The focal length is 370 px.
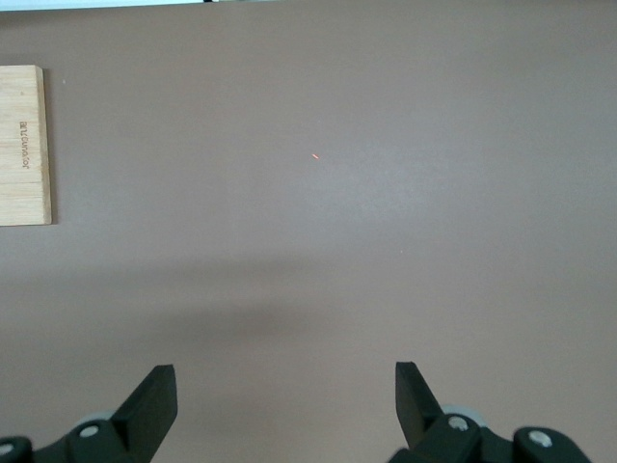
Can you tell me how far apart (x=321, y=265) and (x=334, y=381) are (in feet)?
0.603

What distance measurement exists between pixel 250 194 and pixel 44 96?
13.81 inches

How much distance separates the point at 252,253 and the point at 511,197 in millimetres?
405

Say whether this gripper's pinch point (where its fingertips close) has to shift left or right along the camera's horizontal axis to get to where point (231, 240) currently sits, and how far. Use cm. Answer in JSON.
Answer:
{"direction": "left", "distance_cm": 11.0}

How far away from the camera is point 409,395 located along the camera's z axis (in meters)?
0.128

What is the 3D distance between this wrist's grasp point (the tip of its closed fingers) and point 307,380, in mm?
454

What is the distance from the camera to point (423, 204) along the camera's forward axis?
0.568 m

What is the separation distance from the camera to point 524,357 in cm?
57.7

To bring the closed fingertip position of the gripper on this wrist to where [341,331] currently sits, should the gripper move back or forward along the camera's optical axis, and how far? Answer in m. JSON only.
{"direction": "forward", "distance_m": 0.415}

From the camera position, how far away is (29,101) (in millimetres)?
556

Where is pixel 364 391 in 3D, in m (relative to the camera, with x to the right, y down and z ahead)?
(0.085, 0.248, 0.583)

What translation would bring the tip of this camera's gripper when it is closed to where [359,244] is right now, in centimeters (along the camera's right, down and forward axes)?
(8.5, -4.2, 40.8)

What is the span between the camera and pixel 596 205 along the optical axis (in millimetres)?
564

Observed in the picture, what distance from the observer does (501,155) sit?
1.846ft

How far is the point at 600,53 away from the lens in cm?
55.4

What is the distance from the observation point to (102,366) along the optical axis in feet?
1.925

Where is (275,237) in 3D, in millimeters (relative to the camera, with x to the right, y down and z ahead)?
(-54, 7, 574)

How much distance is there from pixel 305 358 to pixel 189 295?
8.07 inches

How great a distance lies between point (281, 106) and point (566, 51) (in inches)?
17.13

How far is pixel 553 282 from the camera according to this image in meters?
0.571

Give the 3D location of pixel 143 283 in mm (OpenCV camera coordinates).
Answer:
(-262, 78, 580)

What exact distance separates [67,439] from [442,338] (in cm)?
55.9
